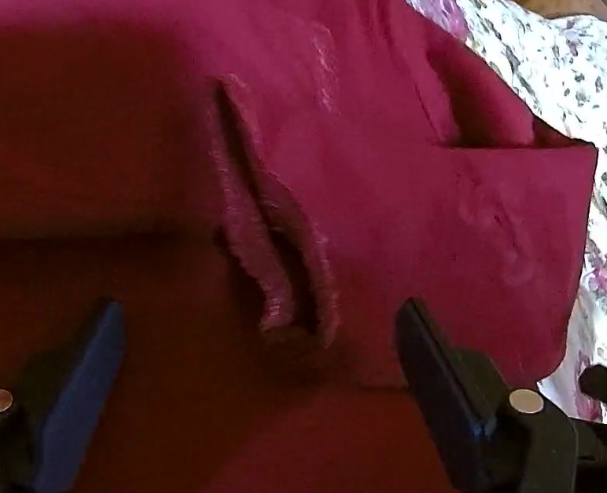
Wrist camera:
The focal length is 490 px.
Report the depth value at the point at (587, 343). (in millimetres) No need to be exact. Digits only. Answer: 323
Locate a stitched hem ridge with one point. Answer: (270, 234)
